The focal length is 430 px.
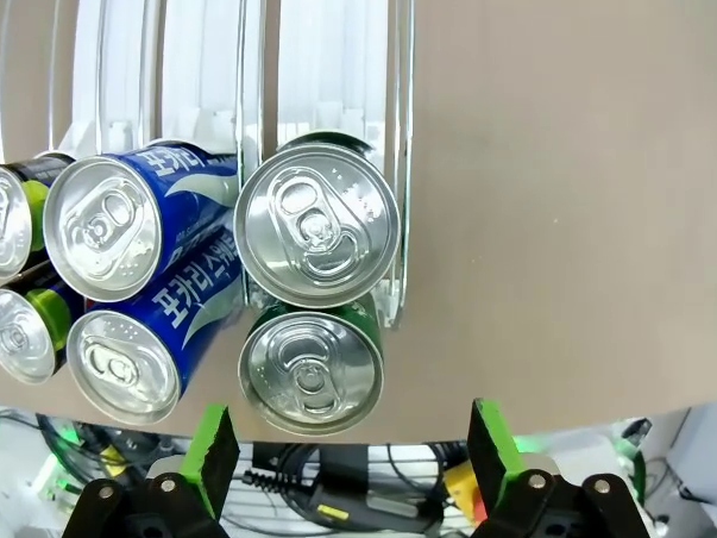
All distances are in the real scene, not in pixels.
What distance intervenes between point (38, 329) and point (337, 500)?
428mm

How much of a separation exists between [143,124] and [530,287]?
11.15 inches

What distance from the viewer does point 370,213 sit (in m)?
0.130

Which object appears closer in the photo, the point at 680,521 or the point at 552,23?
the point at 552,23

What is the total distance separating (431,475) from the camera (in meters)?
0.524

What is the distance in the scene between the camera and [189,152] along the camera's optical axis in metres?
0.179

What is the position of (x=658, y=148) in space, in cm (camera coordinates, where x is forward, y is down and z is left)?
(25.9, -9.1, -22.2)

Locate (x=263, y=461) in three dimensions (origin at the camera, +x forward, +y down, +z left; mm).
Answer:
(499, 241, 120)

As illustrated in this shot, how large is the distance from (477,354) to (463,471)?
0.244 m

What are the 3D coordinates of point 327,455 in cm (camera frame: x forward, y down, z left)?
(49.7, 22.8, 3.8)

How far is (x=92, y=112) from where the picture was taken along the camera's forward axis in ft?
0.783

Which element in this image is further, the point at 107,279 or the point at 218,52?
the point at 218,52

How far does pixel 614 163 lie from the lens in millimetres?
263

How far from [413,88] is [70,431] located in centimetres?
60.7

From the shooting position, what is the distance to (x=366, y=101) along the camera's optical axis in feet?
0.797

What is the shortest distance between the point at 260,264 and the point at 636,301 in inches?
11.88

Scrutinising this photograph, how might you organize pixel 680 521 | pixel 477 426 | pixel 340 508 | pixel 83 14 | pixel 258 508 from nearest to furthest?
pixel 477 426 < pixel 83 14 < pixel 340 508 < pixel 258 508 < pixel 680 521

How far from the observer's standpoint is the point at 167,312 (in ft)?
0.501

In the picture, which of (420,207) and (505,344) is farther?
(505,344)

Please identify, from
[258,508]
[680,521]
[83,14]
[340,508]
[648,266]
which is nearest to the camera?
[83,14]

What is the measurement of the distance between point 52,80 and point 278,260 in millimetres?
258

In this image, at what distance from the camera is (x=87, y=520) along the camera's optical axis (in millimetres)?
70

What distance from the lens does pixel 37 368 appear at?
16.5cm
